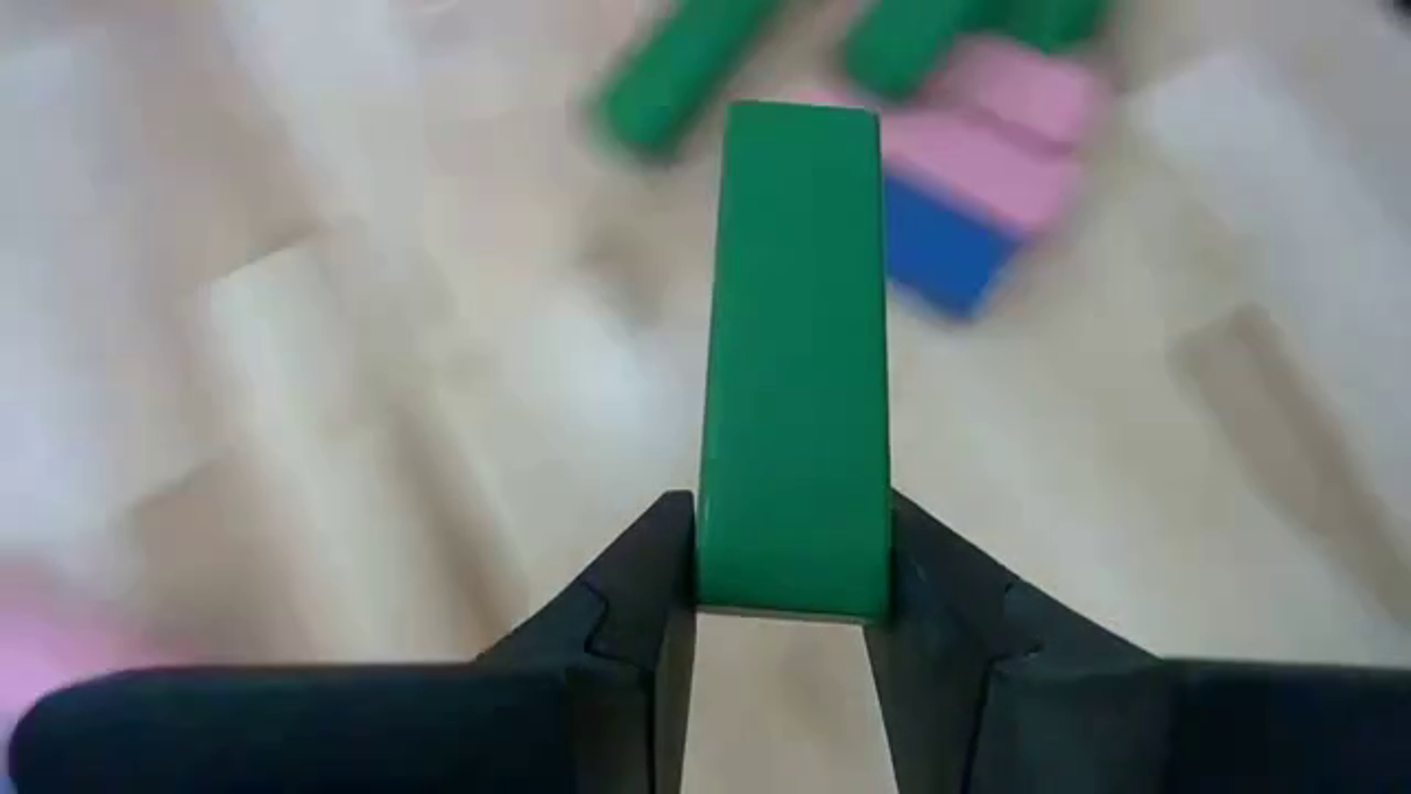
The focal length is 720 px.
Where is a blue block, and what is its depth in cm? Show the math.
Location: (949, 254)
Edges: (909, 287), (954, 208)
Apparent size = √((954 − 909)² + (287 − 208)²) = 91 px
True size ≈ 2.4 cm
Distance from the camera = focal length × true size / apparent size = 720 × 2.4 / 91 = 19.0 cm
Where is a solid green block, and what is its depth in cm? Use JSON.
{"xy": [905, 34], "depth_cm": 18.5}
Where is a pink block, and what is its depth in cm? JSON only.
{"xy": [1041, 91], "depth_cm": 19.5}
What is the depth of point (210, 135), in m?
0.213
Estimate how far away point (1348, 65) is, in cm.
21.6
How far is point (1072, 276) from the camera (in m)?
0.200
